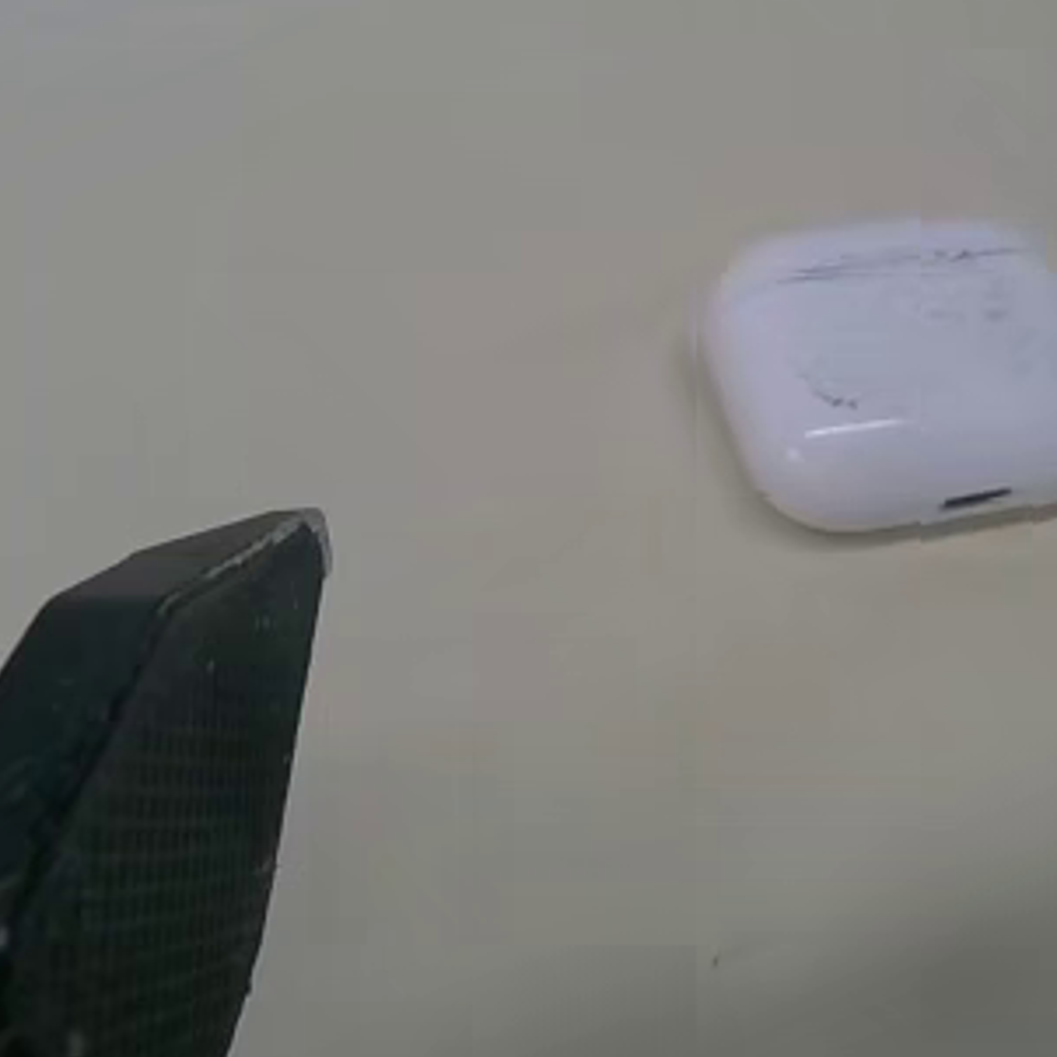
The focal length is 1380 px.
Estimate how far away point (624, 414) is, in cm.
17.6
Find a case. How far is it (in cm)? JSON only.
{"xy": [922, 379], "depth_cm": 15.8}
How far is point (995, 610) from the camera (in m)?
0.160
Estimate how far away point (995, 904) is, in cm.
12.2
